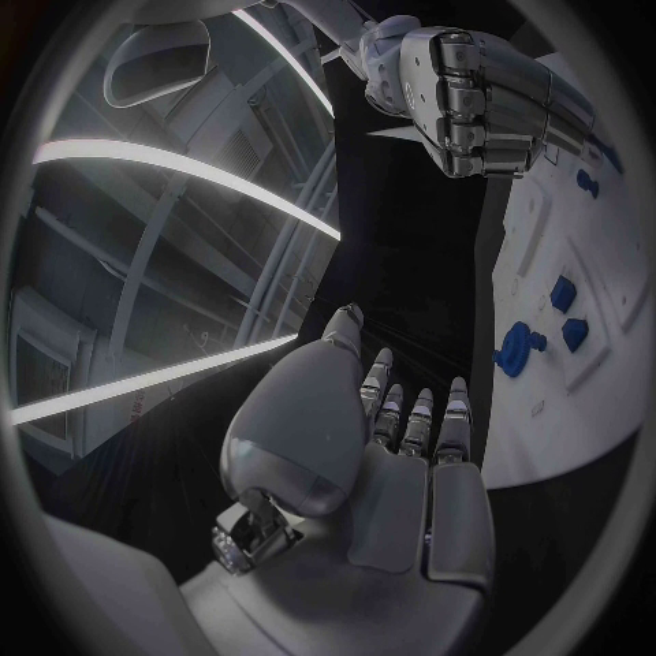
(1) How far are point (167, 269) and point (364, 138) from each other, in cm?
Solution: 237.9 centimetres.
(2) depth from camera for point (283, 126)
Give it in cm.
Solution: 210.3 centimetres.
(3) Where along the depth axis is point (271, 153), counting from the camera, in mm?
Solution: 2242 millimetres.
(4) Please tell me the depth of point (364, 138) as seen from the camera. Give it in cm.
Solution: 107.1 centimetres.
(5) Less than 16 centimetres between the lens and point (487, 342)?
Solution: No.
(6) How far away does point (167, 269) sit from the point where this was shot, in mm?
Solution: 1690 millimetres.
